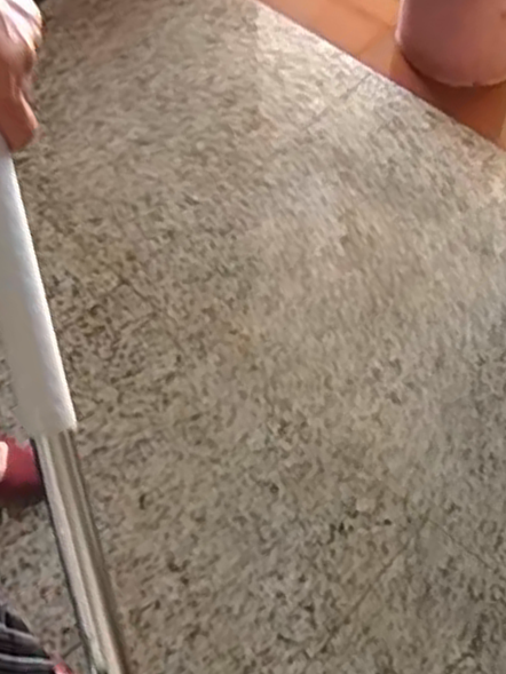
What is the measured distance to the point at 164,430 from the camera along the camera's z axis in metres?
1.181

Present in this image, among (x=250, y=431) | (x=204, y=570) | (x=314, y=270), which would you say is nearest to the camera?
(x=204, y=570)

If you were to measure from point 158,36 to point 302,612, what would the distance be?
3.637 feet

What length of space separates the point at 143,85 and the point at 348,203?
455mm

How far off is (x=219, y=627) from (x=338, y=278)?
58.3 centimetres

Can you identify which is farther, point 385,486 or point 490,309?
point 490,309

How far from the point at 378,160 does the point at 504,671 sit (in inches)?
34.15

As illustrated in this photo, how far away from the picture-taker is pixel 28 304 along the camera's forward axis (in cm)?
45.2

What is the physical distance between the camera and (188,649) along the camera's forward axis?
39.59 inches

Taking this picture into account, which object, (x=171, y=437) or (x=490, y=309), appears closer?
(x=171, y=437)

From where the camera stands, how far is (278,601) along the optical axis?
105.8cm

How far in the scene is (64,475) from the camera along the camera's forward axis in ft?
1.517

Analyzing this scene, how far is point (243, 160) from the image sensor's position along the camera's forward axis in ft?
4.778

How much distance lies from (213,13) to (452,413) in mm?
923

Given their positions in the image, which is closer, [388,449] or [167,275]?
[388,449]

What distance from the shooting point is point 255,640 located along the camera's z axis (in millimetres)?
1027

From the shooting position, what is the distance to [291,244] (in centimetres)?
134.9

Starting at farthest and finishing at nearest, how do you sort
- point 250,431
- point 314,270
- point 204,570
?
point 314,270, point 250,431, point 204,570

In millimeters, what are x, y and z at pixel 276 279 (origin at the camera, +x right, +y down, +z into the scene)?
(39, -90, 1316)

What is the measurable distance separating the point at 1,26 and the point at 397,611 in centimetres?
86.9

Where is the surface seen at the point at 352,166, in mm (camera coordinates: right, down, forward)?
(174, -296, 1438)

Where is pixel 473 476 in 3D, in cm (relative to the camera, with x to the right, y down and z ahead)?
(31.7, 20.1, 114.5)

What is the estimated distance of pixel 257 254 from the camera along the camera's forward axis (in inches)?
52.86
